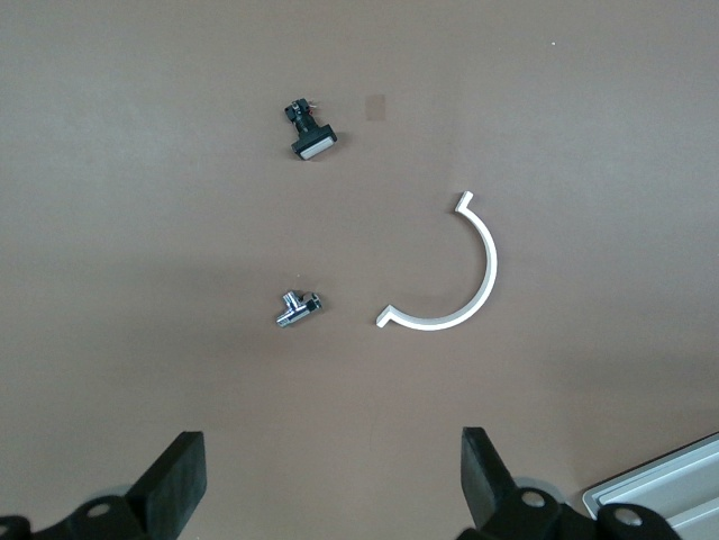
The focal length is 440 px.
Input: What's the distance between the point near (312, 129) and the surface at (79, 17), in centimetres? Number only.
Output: 31
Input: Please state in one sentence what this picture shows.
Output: The picture shows a white curved piece, a small shiny metal fitting and a black component with a white face lying on a plain brownish-grey surface, with dark gripper fingers at the lower edge.
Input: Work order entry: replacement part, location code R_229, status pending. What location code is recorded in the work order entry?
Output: The recorded location code is R_229.
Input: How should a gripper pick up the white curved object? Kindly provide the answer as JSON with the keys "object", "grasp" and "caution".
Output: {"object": "white curved piece", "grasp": "close the fingers across the narrow band near the middle of the arc", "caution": "use moderate force and keep the piece level, as it may rotate when lifted"}
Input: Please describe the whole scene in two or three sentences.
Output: Three separate items rest on a plain brownish-grey surface: a black component with a white face, a T-shaped shiny metal fitting and a white curved piece resembling a handle. Two dark gripper fingers extend into view from the bottom edge. Part of a pale tray or container is visible in the lower right corner.
